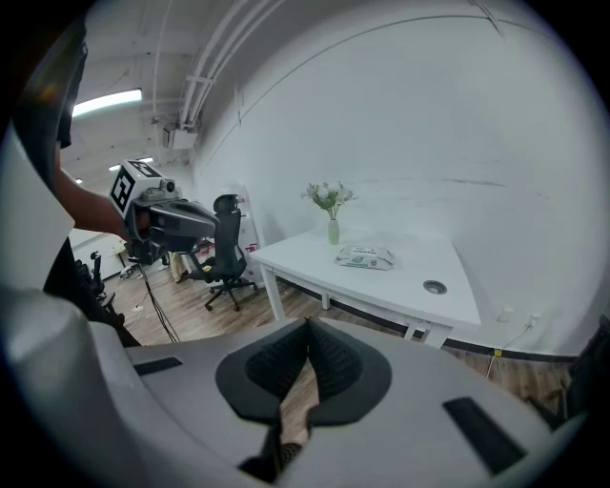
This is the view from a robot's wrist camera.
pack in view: Yes.
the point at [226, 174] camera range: 2.33 m.
